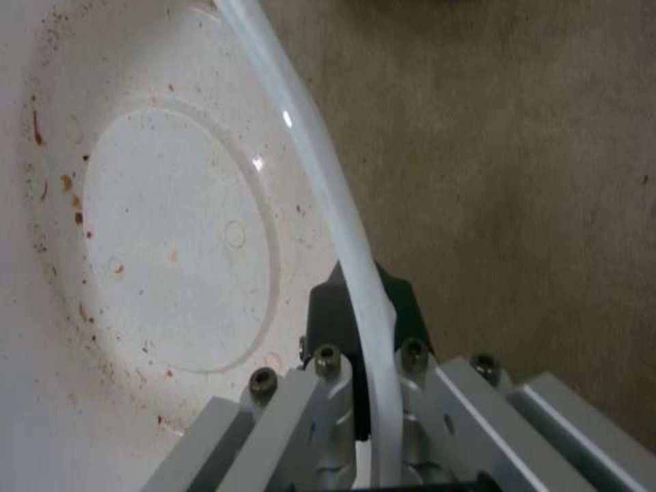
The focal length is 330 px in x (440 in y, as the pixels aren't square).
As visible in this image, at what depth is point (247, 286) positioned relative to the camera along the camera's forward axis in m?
0.157

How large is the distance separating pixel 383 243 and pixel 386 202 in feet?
0.225

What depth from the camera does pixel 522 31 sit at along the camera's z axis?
2.017ft

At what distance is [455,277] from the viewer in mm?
696

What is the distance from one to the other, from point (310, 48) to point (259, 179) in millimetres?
698

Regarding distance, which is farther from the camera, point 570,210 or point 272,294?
point 570,210

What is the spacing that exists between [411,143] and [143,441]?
640 mm

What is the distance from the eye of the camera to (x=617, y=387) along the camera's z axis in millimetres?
618

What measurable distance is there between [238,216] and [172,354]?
0.072 metres

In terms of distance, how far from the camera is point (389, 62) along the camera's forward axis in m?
0.707

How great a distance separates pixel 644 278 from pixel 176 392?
2.505 feet

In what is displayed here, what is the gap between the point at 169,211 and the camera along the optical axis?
159 millimetres

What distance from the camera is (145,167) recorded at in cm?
15.8

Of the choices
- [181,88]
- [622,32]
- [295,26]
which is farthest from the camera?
[295,26]

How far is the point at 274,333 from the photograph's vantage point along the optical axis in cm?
15.9

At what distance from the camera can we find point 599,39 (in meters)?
0.576

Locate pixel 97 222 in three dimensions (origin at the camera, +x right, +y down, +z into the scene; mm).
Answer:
(-118, -10, 170)

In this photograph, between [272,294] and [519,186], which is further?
[519,186]

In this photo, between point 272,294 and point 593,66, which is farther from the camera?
point 593,66

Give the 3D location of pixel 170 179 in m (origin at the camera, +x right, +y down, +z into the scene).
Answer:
(-0.074, -0.024, 0.156)

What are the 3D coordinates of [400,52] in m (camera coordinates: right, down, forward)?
(0.153, -0.307, 0.697)

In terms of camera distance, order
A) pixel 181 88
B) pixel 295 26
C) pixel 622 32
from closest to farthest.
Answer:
pixel 181 88 < pixel 622 32 < pixel 295 26

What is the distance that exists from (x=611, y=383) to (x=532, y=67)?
469 millimetres
